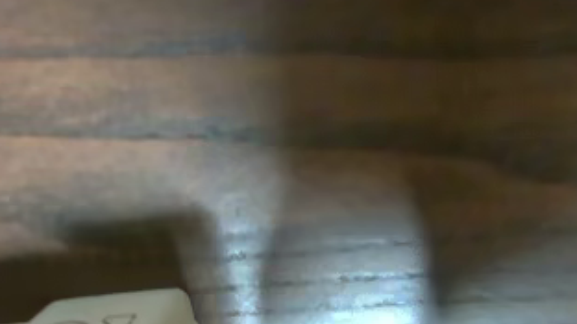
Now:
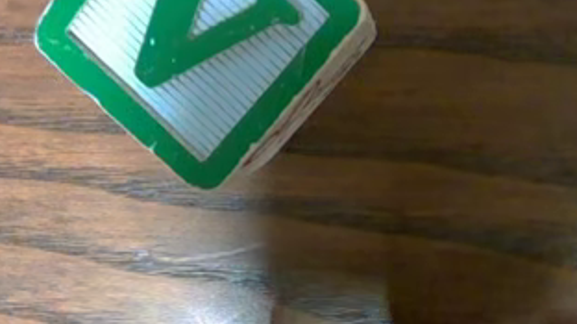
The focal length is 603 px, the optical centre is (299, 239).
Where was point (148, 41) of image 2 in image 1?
out of view
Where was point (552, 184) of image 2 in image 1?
out of view
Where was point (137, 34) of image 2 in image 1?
out of view
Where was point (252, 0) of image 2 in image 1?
out of view
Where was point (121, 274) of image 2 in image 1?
out of view
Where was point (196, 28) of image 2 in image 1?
out of view
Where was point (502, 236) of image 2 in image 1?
out of view
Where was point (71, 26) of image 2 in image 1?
out of view
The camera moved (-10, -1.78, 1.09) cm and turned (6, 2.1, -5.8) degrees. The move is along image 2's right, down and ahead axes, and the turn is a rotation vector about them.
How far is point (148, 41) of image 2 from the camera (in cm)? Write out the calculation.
Match in image 1: out of view, so can't triangulate
Depth by eye ~ 7.0 cm
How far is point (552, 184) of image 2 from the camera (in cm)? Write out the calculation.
Match in image 1: out of view, so can't triangulate
Depth by eye ~ 9.5 cm
